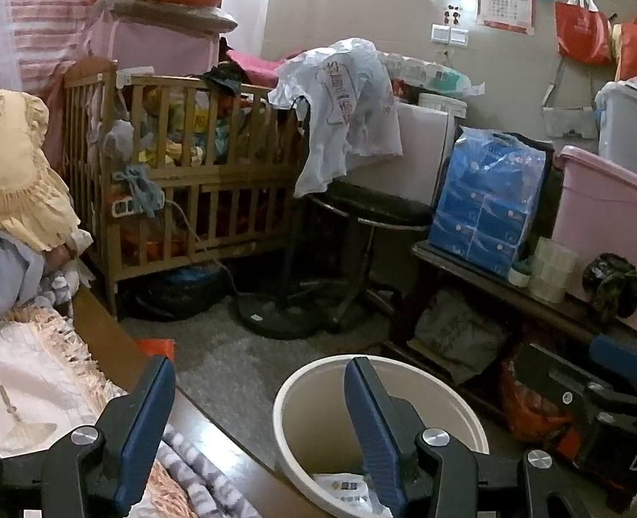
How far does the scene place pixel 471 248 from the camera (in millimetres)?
987

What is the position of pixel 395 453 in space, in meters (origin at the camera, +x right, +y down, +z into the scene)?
(0.021, 0.047, 0.083)

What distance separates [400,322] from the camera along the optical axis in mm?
1177

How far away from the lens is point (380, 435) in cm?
9.1

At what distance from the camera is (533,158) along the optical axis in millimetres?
878

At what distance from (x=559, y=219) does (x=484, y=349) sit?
44.2 cm

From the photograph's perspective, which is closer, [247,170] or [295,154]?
[247,170]

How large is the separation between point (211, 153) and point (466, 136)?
780 millimetres

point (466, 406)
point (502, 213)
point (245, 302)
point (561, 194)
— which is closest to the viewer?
point (466, 406)

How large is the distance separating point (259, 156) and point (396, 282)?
752 mm

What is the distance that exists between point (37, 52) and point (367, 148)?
135.2 cm

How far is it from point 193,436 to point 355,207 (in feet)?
3.17

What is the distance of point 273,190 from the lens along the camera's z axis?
140.7cm

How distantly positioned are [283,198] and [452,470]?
1.43m

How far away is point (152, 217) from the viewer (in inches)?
41.93

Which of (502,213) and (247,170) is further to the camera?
(247,170)

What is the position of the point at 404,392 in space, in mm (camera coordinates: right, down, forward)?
(127, 186, 499)

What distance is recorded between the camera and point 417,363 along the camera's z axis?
112.2 cm

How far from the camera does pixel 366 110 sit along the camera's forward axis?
1.08 metres

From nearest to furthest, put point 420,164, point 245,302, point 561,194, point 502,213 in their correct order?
point 502,213 < point 561,194 < point 420,164 < point 245,302

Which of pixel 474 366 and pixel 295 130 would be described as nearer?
pixel 474 366

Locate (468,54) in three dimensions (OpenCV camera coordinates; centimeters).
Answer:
(66.7, -85.8, 132.6)

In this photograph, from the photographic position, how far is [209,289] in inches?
50.40
